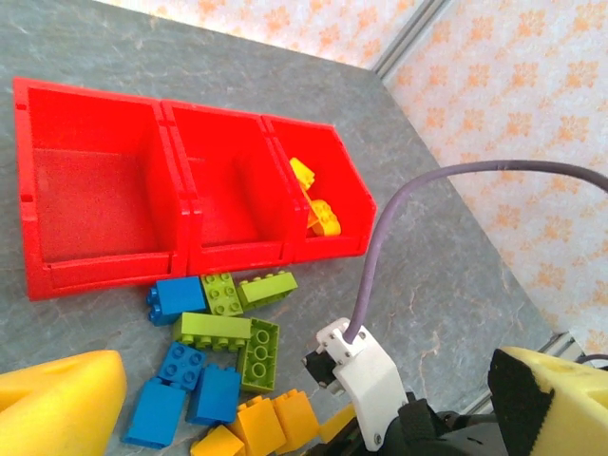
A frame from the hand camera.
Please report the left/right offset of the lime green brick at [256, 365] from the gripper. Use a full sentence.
The arm's lateral step to align the jaws with the lime green brick at [256, 365] is 0.043 metres left.
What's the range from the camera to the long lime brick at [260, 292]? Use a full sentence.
The estimated depth of the long lime brick at [260, 292] from the camera is 0.376 metres.
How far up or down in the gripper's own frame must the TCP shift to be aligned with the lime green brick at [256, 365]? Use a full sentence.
The TCP, moving up or down in the gripper's frame to center on the lime green brick at [256, 365], needs to go 0.192 metres down.
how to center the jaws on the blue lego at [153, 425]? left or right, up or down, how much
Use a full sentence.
Lining the jaws up with the blue lego at [153, 425] requires a translation of 0.108 metres left and 0.173 metres down.
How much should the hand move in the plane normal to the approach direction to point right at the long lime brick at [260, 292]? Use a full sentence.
To line the gripper up with the long lime brick at [260, 292] in its own frame, it should move 0.044 metres left and 0.149 metres down.
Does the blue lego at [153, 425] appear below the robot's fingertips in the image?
Yes.
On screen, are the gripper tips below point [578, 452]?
No.
